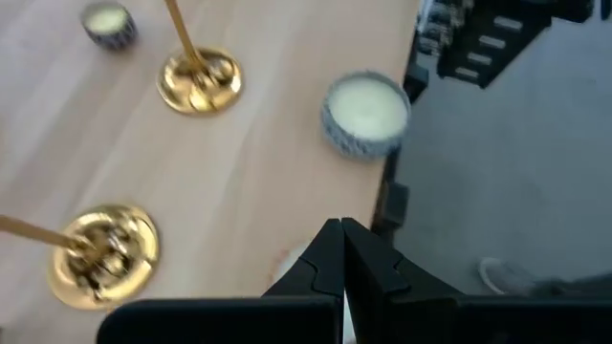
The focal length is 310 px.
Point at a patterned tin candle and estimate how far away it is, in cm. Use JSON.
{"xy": [366, 114], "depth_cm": 22.5}
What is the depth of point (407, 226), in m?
1.23
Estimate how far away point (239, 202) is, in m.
0.21
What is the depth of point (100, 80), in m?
0.42
